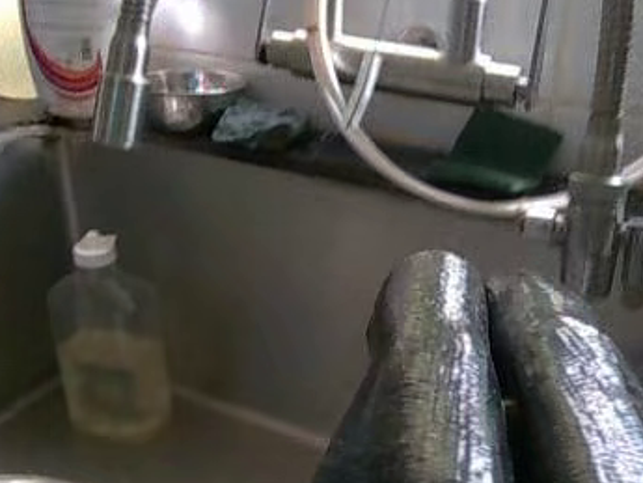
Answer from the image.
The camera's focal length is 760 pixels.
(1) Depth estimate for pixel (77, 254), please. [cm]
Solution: 53.9 cm
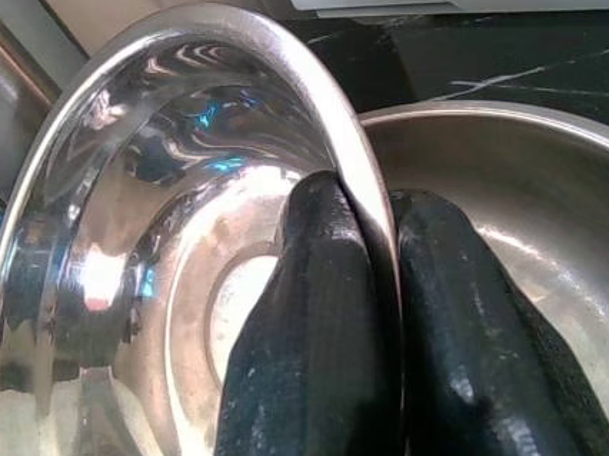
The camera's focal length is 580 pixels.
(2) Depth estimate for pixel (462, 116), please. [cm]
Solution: 15.8 cm
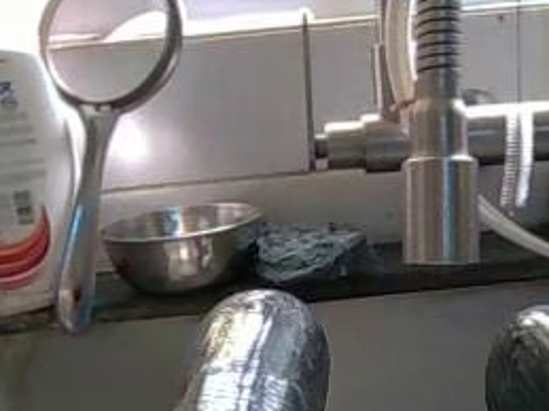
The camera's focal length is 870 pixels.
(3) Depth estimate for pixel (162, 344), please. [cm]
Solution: 44.4 cm
